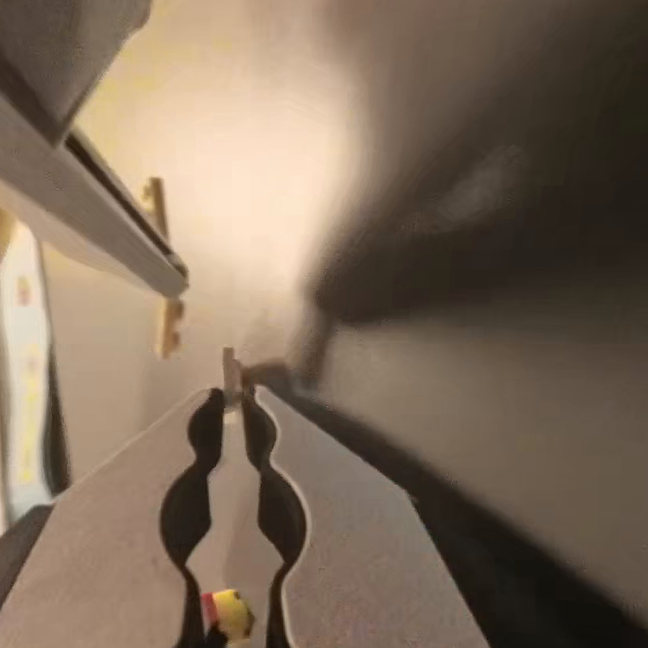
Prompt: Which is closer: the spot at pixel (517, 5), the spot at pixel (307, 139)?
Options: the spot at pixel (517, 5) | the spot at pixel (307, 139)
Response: the spot at pixel (517, 5)

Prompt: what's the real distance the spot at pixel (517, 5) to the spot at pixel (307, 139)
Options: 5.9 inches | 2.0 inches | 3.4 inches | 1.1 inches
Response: 2.0 inches

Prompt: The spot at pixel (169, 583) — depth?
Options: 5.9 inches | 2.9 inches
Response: 2.9 inches

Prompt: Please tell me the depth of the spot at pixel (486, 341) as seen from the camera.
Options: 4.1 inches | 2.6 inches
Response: 4.1 inches

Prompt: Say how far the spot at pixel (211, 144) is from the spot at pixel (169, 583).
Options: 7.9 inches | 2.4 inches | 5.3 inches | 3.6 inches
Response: 5.3 inches

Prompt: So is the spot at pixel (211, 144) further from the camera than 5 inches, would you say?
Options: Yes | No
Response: Yes

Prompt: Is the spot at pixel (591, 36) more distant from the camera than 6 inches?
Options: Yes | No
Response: No

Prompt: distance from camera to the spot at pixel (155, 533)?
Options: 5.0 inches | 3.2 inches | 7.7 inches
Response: 3.2 inches

